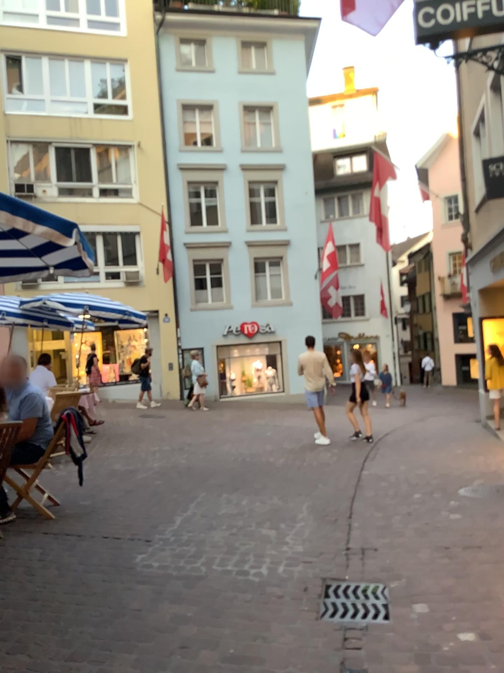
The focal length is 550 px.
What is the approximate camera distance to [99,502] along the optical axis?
15.9ft

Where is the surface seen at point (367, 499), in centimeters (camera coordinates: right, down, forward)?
(101, 147, 479)

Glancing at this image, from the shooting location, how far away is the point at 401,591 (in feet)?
10.2

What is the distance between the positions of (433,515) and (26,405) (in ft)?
11.1

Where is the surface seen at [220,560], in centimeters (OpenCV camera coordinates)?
(-20, 150, 360)

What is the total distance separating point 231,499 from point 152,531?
938 millimetres

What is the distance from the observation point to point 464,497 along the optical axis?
464cm

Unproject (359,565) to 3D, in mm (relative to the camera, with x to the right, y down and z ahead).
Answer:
(689, 1492, 3496)

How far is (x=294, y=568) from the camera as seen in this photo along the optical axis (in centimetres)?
348

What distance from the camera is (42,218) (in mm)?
2734

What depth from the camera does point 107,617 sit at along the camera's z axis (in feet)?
9.35

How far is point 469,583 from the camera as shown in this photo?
312 centimetres

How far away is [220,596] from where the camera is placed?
3088 mm

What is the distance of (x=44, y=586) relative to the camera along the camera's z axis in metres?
3.21

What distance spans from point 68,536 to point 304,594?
187cm
